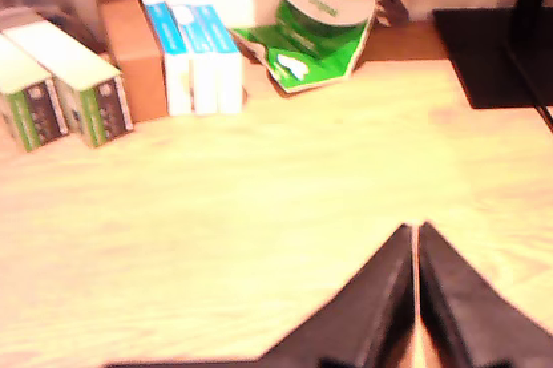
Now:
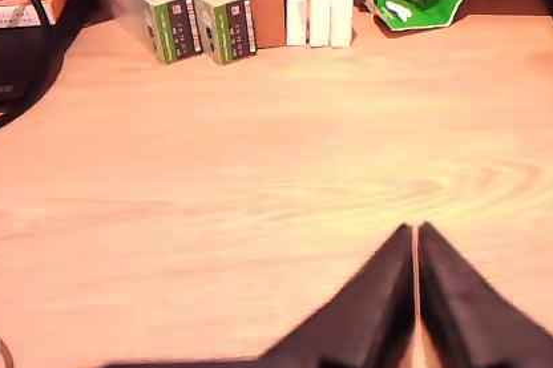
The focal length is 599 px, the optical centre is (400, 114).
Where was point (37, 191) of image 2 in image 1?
out of view
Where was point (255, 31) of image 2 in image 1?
[131, 105]
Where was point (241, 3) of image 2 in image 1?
[111, 81]
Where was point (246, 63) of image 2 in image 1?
[122, 143]
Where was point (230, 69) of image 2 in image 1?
[103, 154]
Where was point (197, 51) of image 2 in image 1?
[63, 133]
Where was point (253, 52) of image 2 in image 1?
[129, 129]
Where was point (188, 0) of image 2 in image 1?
[48, 81]
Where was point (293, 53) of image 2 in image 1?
[176, 126]
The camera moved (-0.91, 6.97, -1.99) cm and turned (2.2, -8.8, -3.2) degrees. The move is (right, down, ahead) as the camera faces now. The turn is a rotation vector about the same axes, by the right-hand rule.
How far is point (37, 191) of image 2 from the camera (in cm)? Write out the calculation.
Match in image 1: out of view, so can't triangulate
Depth by eye ≈ 33.9 cm
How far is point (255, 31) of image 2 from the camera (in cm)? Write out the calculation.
Match in image 1: (131, 105)
Lens distortion: small
Corrected for the turn = (131, 105) rotated by (-2.2, 8.8, 3.2) degrees = (235, 116)
Parallax in y = 116 - 31 = 85 px
Pixels from centre = 116 - 114 = 2 px
Depth = (focal length * move down - pixels from centre * move ahead) / parallax = (599 * 6.97 - 2 * (-1.99)) / 85 = (4175.03 - (-3.98)) / 85 = 4179.01 / 85 = 49.2 cm
